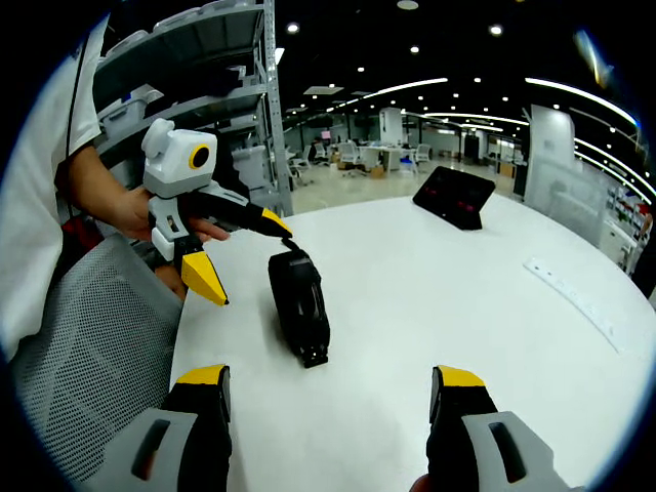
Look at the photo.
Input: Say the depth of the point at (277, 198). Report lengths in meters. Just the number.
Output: 0.969
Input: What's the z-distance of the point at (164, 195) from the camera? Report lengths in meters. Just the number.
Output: 0.157
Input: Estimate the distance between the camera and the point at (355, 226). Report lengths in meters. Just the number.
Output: 0.474
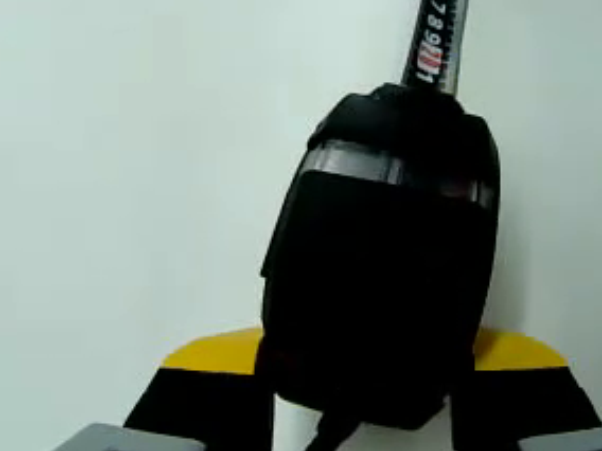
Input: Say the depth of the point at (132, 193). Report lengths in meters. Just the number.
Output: 0.197
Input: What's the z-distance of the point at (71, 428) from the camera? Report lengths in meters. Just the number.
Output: 0.173
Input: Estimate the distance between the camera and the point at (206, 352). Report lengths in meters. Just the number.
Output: 0.102
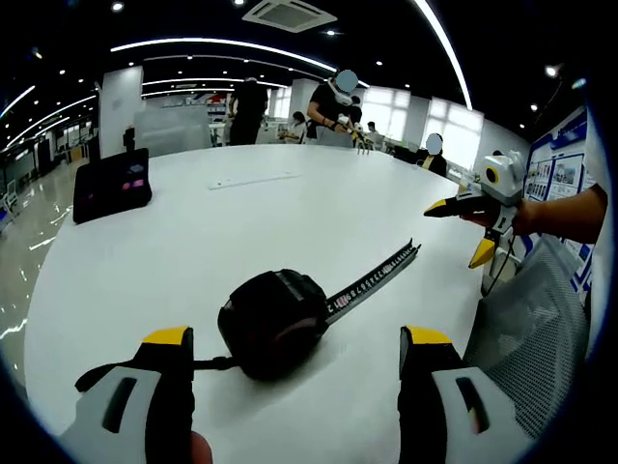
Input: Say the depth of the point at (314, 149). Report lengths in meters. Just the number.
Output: 1.205
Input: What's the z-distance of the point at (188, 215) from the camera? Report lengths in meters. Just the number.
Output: 0.359
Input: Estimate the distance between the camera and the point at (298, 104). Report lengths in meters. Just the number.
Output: 5.510
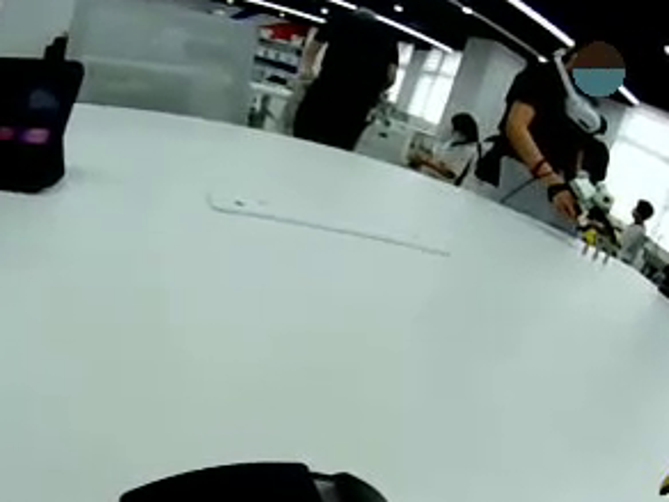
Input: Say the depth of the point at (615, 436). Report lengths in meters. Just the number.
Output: 0.338
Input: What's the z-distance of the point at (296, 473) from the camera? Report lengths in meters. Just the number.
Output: 0.078
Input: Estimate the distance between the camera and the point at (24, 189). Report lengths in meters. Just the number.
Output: 0.384
